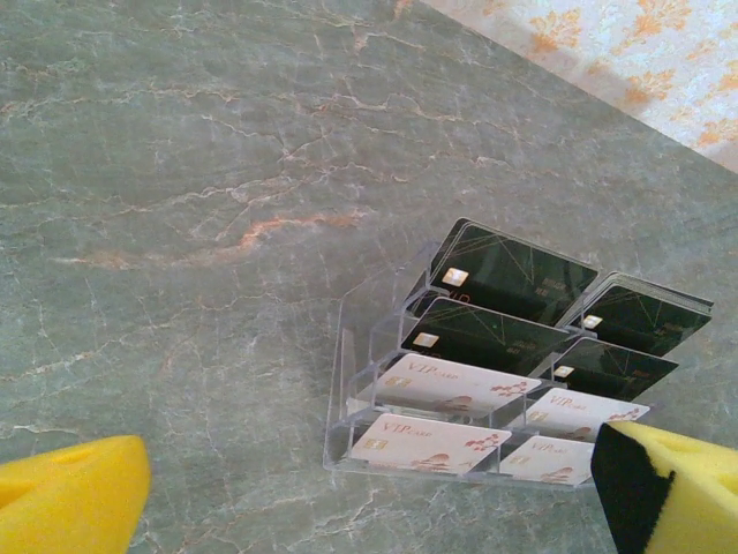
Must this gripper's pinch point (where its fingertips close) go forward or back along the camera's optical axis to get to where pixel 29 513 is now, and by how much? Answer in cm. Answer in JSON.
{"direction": "back", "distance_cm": 3.0}

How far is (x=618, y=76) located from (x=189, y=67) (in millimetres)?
447

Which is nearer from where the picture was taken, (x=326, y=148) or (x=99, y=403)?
(x=99, y=403)

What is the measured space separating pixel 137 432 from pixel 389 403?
128 millimetres

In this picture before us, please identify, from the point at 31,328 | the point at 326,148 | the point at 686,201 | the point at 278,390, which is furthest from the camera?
the point at 686,201

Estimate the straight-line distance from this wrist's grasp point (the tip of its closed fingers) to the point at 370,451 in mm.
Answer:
164

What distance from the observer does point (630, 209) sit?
1.563ft

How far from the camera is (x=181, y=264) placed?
25.0 centimetres

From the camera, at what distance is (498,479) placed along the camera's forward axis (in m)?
0.301

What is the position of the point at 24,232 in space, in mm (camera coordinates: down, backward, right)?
(-22, -220, -166)

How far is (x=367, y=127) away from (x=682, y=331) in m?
0.248

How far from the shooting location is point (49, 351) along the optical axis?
0.690 feet

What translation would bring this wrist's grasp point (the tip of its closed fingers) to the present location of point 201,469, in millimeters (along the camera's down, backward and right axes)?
(60, -131, -82)

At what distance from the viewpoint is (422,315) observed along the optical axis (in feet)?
0.699

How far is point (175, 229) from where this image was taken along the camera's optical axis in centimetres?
25.4

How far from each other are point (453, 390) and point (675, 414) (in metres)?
0.292

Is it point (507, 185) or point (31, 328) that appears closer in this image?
point (31, 328)

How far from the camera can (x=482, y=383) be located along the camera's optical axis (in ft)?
0.785

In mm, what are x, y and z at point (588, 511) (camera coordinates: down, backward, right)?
(170, -328, 164)

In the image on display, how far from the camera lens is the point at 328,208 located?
304mm

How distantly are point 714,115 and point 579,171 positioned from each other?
9.25 inches

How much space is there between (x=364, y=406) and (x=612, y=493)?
6.89 inches

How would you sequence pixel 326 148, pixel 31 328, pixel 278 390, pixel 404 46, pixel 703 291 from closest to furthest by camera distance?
pixel 31 328 → pixel 278 390 → pixel 326 148 → pixel 404 46 → pixel 703 291

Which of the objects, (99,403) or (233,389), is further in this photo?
(233,389)

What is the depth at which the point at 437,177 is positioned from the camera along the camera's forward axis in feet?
1.180

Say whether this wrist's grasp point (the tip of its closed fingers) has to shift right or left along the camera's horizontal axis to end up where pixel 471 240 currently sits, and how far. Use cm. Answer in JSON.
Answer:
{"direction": "right", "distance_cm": 4.7}

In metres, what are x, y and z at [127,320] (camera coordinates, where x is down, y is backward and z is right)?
(0.021, -0.229, -0.120)
